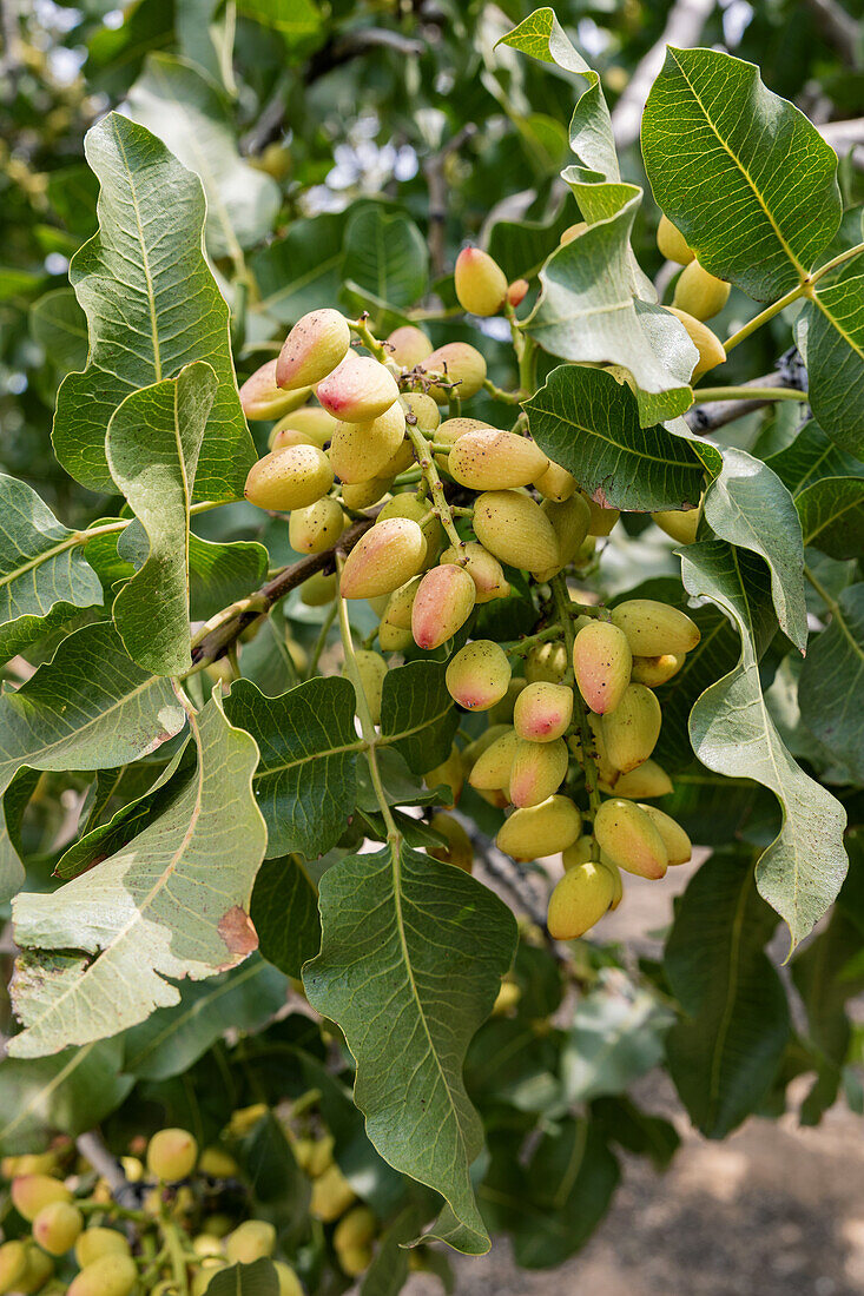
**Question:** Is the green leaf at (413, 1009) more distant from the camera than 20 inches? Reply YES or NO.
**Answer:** NO

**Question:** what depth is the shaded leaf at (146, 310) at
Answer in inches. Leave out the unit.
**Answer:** 12.5

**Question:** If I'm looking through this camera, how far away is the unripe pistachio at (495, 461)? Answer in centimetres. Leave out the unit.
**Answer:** 30.4

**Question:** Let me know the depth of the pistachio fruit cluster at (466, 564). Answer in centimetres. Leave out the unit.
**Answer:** 31.0

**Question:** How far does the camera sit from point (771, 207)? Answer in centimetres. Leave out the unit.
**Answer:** 31.9

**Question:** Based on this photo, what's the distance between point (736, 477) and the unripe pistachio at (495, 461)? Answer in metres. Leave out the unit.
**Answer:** 0.051

